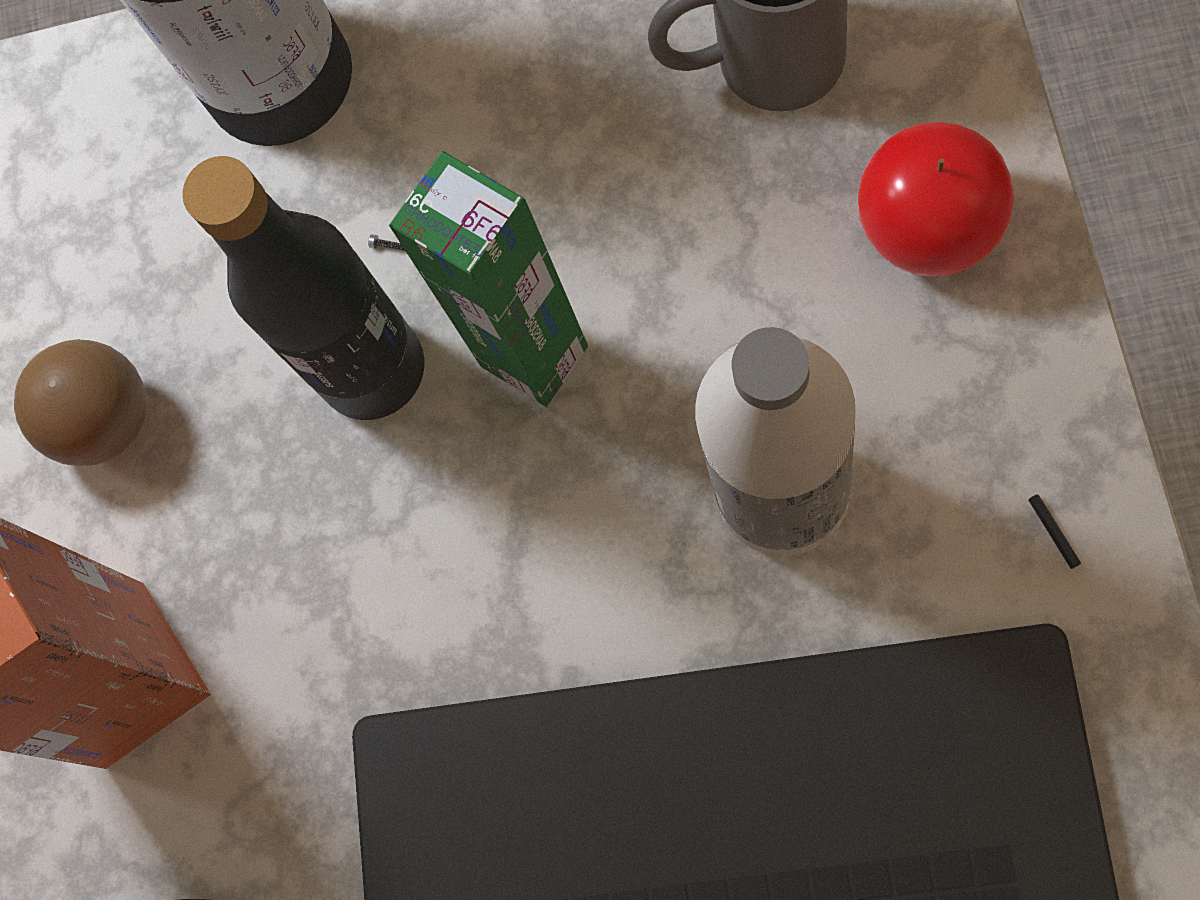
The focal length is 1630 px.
In this image, the depth of the surface at x=392, y=755 is roughly 81 cm.
Of the box seen at x=492, y=276 and the bolt seen at x=382, y=243, the lower depth value goes to the box.
The distance from the camera to the ball seen at x=80, y=402 is 83 cm.
